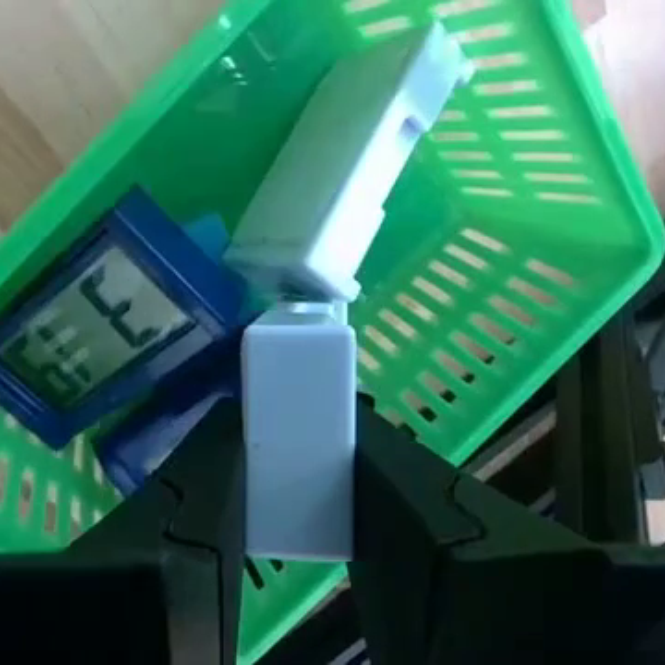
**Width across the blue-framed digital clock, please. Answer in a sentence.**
The blue-framed digital clock is roughly 0.034 m across.

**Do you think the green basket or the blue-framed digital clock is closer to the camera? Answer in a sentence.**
Between the green basket and the blue-framed digital clock, the one more in the foreground is the blue-framed digital clock.

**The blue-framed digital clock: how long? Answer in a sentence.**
The estimate for the length of the blue-framed digital clock is 0.058 m.

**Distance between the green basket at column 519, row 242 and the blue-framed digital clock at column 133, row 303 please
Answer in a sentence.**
Between the green basket at column 519, row 242 and the blue-framed digital clock at column 133, row 303, the distance is 0.115 m.

